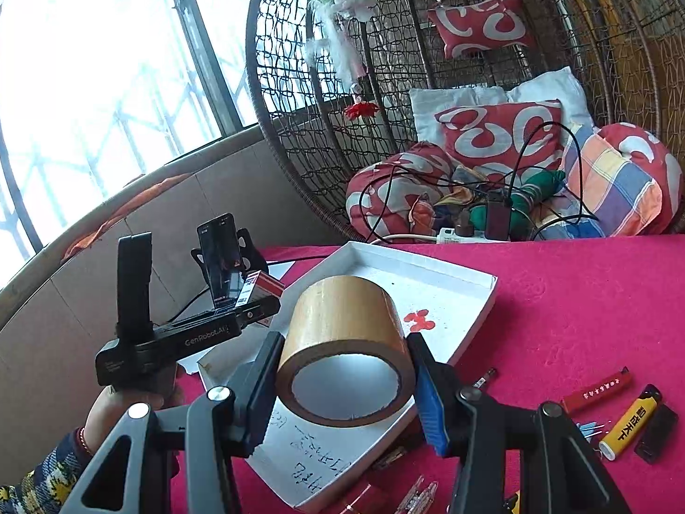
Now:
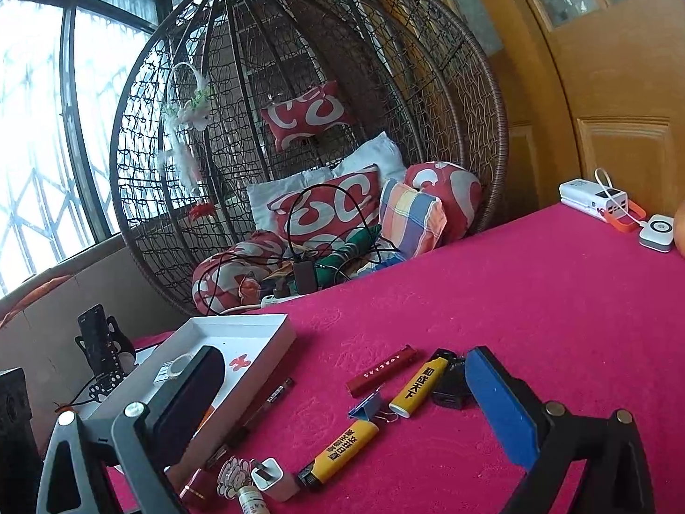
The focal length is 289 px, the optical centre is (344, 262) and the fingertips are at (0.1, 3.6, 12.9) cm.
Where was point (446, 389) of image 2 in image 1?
[647, 439]
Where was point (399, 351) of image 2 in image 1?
[618, 373]
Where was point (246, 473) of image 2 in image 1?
[431, 498]
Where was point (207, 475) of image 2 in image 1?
[377, 493]
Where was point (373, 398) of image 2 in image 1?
[589, 429]
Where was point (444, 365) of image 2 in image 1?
[653, 408]
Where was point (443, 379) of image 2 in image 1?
[648, 425]
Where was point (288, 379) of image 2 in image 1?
[491, 369]
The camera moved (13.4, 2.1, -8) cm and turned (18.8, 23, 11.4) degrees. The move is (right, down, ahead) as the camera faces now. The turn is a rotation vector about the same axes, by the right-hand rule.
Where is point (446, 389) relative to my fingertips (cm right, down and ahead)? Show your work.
Same point in image 1: (647, 439)
Lens distortion: too large to triangulate
Estimated depth ≈ 20.8 cm
Right of the camera ≈ 8.2 cm
Down from the camera ≈ 10.4 cm
From the fingertips = (right, down, depth) − fingertips = (8.2, 10.4, 20.8) − (0.1, 3.6, 12.9) = (8.1, 6.8, 7.9) cm
If I closed now, would that point be between the fingertips? no
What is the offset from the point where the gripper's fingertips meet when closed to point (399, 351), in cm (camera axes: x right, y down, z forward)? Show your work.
Same point in image 1: (618, 373)
Lens distortion: too large to triangulate
Estimated depth ≈ 28.4 cm
Right of the camera ≈ 5.6 cm
Down from the camera ≈ 9.2 cm
From the fingertips = (right, down, depth) − fingertips = (5.6, 9.2, 28.4) − (0.1, 3.6, 12.9) = (5.5, 5.6, 15.5) cm
If I closed now, would that point be between the fingertips? no
